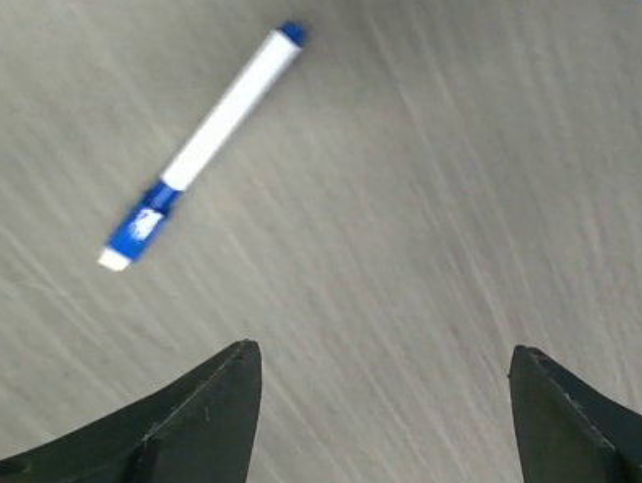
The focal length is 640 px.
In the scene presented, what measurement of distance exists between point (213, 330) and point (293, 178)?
3.05 inches

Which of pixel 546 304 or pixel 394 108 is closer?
pixel 394 108

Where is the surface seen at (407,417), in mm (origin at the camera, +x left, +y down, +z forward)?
(-43, 88, 313)

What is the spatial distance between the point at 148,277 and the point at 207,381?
0.158 metres

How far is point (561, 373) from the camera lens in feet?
0.372

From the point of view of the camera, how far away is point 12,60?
8.72 inches

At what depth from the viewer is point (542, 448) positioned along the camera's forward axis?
0.368 ft

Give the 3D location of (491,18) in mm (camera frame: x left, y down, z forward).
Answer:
(-62, -80, 227)

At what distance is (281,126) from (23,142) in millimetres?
89

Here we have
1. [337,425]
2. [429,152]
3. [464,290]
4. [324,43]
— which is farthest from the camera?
[337,425]

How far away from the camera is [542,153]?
25.3cm

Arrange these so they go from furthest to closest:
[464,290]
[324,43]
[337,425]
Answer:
[337,425]
[464,290]
[324,43]

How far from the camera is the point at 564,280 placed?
28.4 centimetres

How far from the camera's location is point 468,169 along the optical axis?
0.833 ft

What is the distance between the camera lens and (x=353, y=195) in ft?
0.836

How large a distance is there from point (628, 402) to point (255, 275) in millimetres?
215

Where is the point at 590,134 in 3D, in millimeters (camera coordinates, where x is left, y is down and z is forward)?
(-110, -44, 252)

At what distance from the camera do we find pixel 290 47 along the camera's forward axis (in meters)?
0.218

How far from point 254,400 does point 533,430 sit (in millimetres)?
60

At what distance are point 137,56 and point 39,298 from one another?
105mm

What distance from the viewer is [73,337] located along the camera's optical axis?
0.893 feet

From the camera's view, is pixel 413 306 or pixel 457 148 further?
pixel 413 306

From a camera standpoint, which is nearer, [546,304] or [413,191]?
[413,191]
